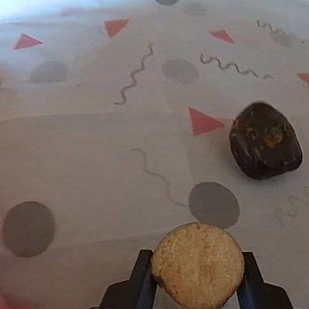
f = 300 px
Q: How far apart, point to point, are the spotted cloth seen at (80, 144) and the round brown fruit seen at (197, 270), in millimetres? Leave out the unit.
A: 110
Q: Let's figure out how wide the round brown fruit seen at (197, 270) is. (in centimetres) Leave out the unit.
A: 3.3
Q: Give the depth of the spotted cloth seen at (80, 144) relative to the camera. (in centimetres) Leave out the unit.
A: 17.0
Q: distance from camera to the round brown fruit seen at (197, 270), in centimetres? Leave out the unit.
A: 10.2
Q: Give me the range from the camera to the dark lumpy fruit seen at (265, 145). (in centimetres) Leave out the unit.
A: 17.5
